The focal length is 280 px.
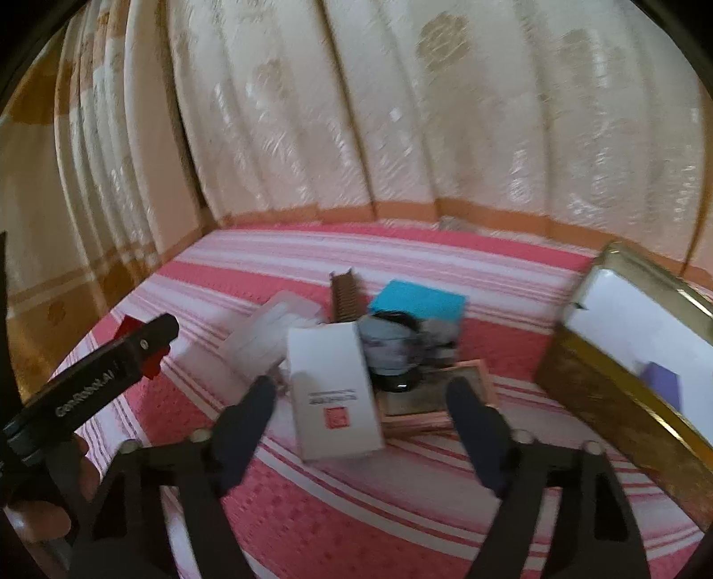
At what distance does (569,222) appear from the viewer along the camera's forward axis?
27.0 cm

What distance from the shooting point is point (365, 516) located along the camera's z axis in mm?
111

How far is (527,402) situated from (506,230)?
0.253 m

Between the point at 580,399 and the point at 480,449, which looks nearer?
the point at 480,449

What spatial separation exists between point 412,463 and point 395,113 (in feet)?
1.131

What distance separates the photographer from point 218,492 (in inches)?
2.13

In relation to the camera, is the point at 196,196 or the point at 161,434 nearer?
the point at 161,434

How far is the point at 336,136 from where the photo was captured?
32.0cm

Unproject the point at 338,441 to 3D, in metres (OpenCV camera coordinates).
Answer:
(-0.010, 0.064, 0.120)

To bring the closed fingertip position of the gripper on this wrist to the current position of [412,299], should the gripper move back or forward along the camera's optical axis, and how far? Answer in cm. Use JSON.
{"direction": "forward", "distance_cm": 7.0}

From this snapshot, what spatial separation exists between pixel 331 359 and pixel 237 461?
8.3 centimetres

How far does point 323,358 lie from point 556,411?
0.506ft

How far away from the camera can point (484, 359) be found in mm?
183

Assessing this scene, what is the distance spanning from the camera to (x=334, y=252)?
34.7 cm

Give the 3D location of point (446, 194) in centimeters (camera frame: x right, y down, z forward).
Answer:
(12.2, -15.9, 35.0)

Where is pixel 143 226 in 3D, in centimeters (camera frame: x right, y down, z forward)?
(-57.1, -21.5, 53.4)

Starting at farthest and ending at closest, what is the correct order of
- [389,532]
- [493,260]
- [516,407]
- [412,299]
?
1. [493,260]
2. [412,299]
3. [516,407]
4. [389,532]

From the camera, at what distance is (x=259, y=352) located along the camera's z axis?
0.625 feet

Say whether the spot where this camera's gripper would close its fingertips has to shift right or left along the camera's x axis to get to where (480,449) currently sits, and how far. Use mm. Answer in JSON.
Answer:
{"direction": "right", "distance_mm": 38}

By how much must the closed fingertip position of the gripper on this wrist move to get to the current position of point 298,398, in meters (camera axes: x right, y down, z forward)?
(-0.032, 0.009, 0.001)

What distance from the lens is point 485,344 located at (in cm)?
19.4

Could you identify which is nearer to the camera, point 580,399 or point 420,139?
point 580,399

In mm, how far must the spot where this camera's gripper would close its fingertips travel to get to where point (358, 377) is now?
14

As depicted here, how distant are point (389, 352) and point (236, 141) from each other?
17.72 inches

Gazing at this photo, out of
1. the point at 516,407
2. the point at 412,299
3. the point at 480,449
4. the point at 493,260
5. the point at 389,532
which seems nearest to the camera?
the point at 480,449

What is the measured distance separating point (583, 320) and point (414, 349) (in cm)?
16.5

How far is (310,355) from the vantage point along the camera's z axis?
147 millimetres
